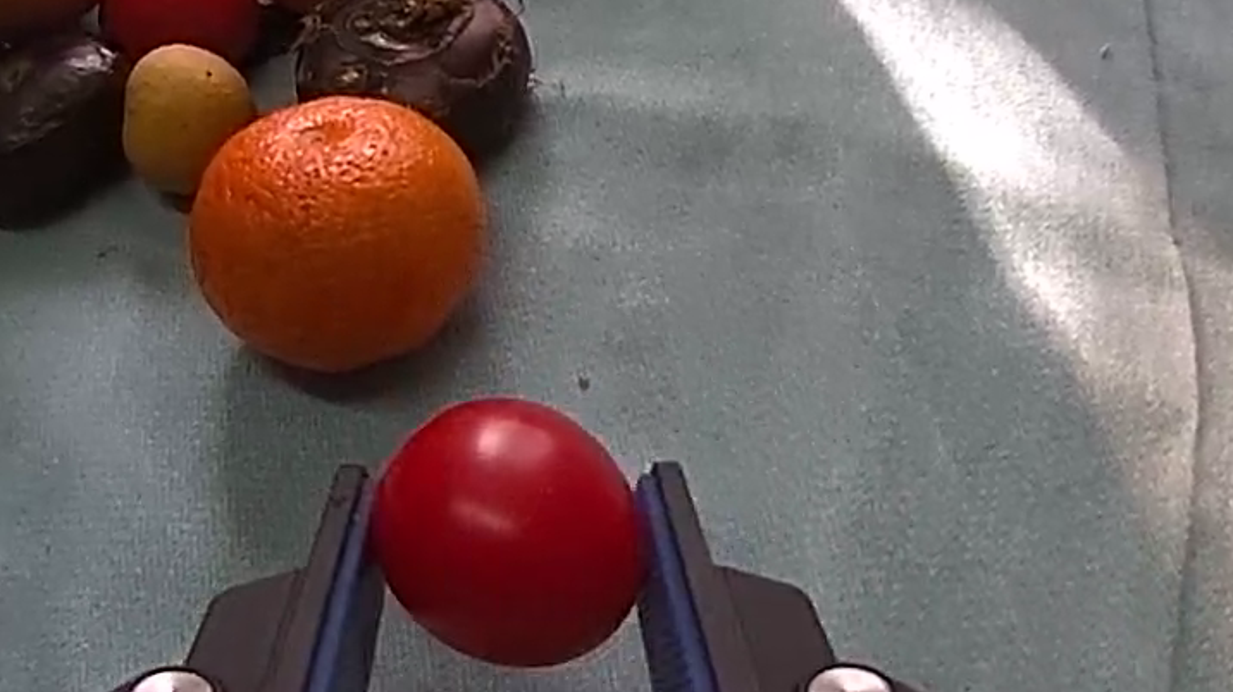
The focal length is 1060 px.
Prompt: Which of the two, the big orange at (340, 221) or the red tomato at (503, 517), is longer in real life?
Response: the big orange

Prompt: In this photo, which way must the big orange at (340, 221) travel vertically to reach the red tomato at (503, 517): up or down?
Response: down

Prompt: To bring the dark wrinkled fruit at (436, 42) over to the big orange at (340, 221), does the robot need to move it down or up in the image?
Response: down

Prompt: camera-relative depth of the dark wrinkled fruit at (436, 42) versus the red tomato at (503, 517): closer or farther?
Response: farther

